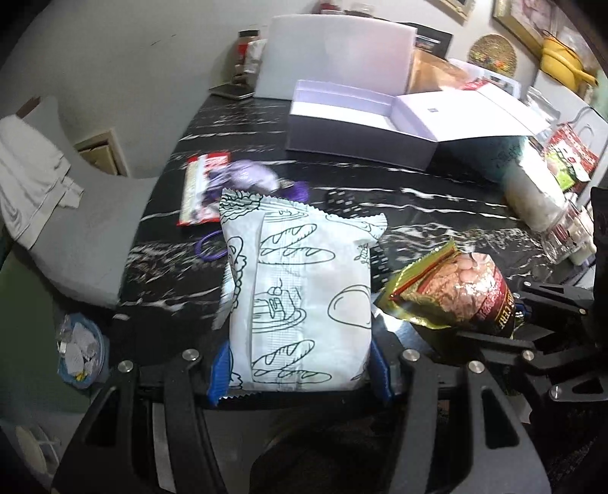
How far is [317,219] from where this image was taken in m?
0.10

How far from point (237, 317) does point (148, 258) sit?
170mm

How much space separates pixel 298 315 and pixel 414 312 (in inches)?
2.54

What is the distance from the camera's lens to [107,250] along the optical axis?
49.7cm

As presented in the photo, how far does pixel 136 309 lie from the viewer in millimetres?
168

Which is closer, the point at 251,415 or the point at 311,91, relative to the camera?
the point at 251,415

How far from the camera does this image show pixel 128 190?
63.6 cm

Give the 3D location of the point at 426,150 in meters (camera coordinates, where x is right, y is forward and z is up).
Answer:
(0.200, 0.314, 0.152)

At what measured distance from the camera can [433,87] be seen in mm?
405

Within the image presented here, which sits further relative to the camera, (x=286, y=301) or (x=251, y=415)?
(x=251, y=415)

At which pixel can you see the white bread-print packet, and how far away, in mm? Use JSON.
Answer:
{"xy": [300, 288], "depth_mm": 91}

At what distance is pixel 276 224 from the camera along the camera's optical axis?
4.09 inches

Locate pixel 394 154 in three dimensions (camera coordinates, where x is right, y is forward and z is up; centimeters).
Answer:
(14.6, 32.6, 14.3)

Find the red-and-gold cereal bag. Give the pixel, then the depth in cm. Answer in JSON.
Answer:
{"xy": [456, 292], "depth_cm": 10.0}

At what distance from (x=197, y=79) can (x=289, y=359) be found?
81.0cm

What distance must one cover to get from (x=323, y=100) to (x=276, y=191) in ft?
1.16

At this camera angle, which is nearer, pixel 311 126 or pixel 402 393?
pixel 402 393

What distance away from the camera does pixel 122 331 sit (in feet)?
0.50

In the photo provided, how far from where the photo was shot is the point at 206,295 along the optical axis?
0.611 feet
